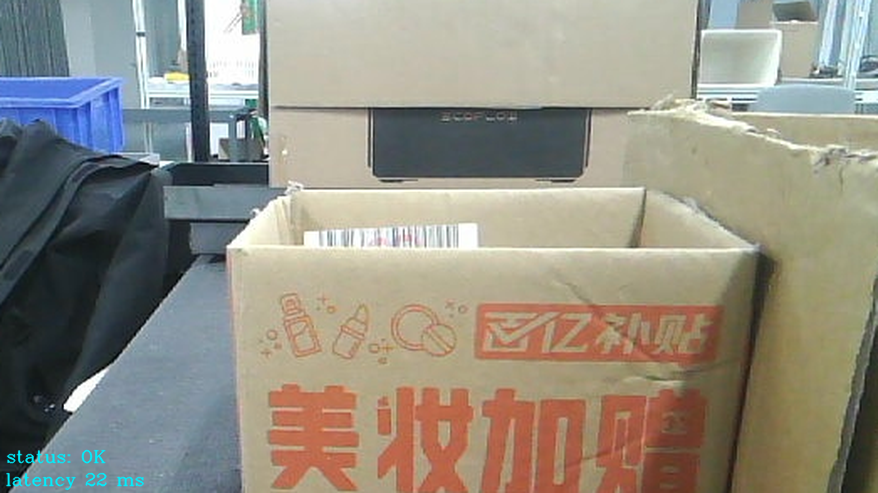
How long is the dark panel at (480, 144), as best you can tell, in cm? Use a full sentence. The real-world length of the dark panel at (480, 144) comes to approximately 22.9 centimetres.
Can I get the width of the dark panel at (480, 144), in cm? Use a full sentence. The dark panel at (480, 144) has a width of 6.9 centimetres.
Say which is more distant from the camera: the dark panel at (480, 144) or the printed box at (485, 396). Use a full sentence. Given the dark panel at (480, 144) and the printed box at (485, 396), the farther one from the lens is the dark panel.
